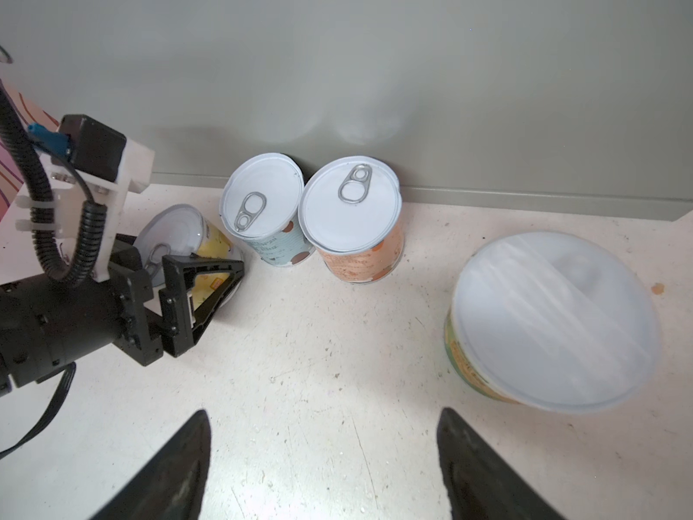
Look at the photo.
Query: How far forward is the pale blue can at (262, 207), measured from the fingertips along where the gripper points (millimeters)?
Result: 163 mm
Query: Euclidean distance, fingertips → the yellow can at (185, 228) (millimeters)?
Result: 199 mm
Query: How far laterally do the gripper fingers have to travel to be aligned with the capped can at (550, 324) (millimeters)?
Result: 102 mm right
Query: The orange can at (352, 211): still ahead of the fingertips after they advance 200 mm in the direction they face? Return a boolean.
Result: false
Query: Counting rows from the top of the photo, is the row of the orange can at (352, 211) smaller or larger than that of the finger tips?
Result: smaller
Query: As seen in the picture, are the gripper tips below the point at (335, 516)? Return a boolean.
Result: false
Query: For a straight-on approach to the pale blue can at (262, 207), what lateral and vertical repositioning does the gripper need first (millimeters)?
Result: 42 mm left; 17 mm up
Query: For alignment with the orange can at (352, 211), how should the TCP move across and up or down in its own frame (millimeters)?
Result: 26 mm right; 22 mm up
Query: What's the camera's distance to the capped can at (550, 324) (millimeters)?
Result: 126 mm
